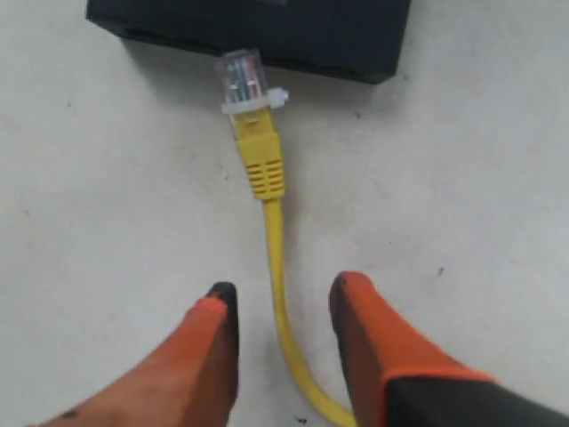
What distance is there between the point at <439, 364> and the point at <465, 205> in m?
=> approximately 0.083 meters
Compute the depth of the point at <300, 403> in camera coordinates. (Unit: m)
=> approximately 0.155 meters
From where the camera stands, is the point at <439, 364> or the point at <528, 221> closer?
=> the point at <439, 364>
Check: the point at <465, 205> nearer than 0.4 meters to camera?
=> yes
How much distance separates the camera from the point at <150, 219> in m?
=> approximately 0.148 meters
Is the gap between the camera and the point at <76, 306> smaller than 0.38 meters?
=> yes
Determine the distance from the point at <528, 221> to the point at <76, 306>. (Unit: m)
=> approximately 0.155 meters
